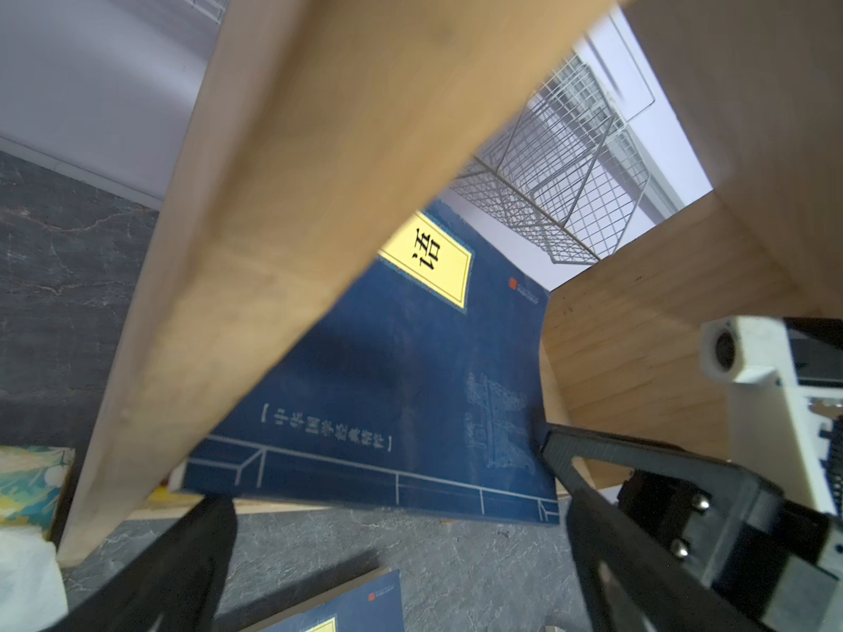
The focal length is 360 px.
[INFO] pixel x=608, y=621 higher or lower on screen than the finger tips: Lower.
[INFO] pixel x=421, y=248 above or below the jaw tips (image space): Above.
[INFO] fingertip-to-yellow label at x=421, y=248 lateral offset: 1.6 centimeters right.
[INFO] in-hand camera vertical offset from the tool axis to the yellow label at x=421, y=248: 3.4 centimeters up.
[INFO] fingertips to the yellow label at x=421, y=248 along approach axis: 11.0 centimeters.
